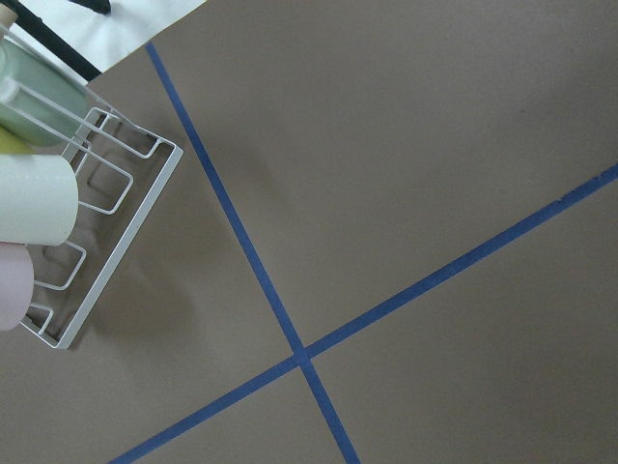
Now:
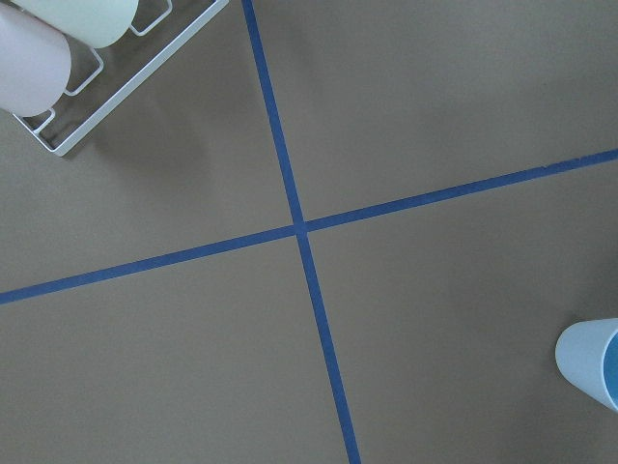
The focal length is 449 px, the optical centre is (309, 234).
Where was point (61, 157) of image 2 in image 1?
[66, 349]
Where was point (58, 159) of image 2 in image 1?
[64, 352]
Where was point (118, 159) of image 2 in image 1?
[115, 335]
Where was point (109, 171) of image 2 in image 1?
[109, 351]
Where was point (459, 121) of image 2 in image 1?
[439, 184]
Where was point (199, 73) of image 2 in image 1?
[171, 228]
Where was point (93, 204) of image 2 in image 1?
[100, 389]
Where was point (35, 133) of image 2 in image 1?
[39, 334]
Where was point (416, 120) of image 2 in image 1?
[392, 199]
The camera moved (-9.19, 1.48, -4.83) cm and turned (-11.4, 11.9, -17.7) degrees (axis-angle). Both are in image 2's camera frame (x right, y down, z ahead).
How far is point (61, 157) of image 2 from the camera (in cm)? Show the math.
Same point in image 1: (66, 349)
Lens distortion: small
Corrected for the turn = (66, 349) rotated by (11.4, -11.9, 17.7) degrees = (-80, 164)
Shift in x = -80 - 61 = -141 px
Pixels from centre = -80 - 309 = -389 px
Depth = (focal length * move right - pixels from centre * move ahead) / shift = (449 * (-9.19) - (-389) * (-4.83)) / (-141) = (-4126.31 - 1878.87) / (-141) = -6005.18 / (-141) = 42.6 cm
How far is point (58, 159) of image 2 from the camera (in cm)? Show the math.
Same point in image 1: (64, 352)
Lens distortion: small
Corrected for the turn = (64, 352) rotated by (11.4, -11.9, 17.7) degrees = (-83, 166)
Shift in x = -83 - 58 = -141 px
Pixels from centre = -83 - 309 = -392 px
Depth = (focal length * move right - pixels from centre * move ahead) / shift = (449 * (-9.19) - (-392) * (-4.83)) / (-141) = (-4126.31 - 1893.36) / (-141) = -6019.67 / (-141) = 42.7 cm
